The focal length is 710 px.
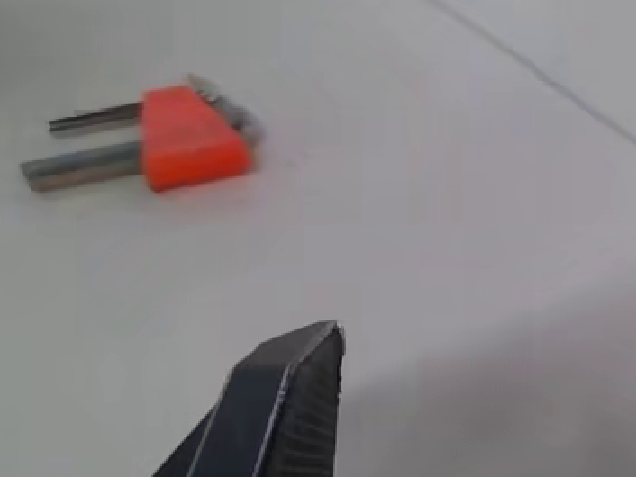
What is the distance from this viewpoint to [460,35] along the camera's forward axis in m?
0.273

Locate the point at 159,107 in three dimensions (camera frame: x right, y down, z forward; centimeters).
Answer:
(-4.7, -3.9, 22.8)

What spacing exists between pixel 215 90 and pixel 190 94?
0.049ft

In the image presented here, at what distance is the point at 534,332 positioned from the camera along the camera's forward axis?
0.502ft

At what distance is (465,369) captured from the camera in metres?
0.142

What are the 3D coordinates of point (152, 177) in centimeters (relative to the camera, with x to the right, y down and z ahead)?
(-4.5, -1.6, 20.8)

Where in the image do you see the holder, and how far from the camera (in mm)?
(177, 135), 215 mm

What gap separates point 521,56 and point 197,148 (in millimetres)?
127

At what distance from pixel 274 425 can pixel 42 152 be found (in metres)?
0.179

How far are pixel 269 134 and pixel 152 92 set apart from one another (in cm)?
3.9

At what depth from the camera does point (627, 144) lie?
219mm

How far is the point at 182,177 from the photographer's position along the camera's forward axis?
0.210 m

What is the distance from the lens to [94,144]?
8.95 inches

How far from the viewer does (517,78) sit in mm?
249

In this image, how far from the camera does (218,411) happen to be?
0.072m
